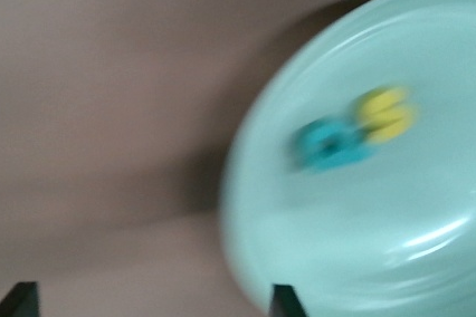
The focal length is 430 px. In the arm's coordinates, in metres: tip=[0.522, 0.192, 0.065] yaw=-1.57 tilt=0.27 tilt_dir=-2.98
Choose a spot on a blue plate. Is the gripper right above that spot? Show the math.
Blue plate: pixel (409, 243)
Where the gripper would land: (159, 203)
Offset right in the image ~ 0.141 m
Offset up in the image ~ -0.030 m
Image right, in the arm's axes = (cos(yaw), sin(yaw)) = (cos(-1.57), sin(-1.57)) = (0.001, -1.000)
Image up, in the arm's axes = (-sin(yaw), cos(yaw)) = (1.000, 0.001)
Move = offset right * image right + offset up * image up = 0.141 * (0.001, -1.000) + (-0.030) * (1.000, 0.001) = (-0.030, -0.141) m
New position = tip + move = (0.522, 0.192) + (-0.030, -0.141) = (0.492, 0.051) m
Distance to move = sqrt((-0.030)**2 + (-0.141)**2) = 0.144 m
Lined up (within 0.02 m)? 0.144 >= 0.02, so no
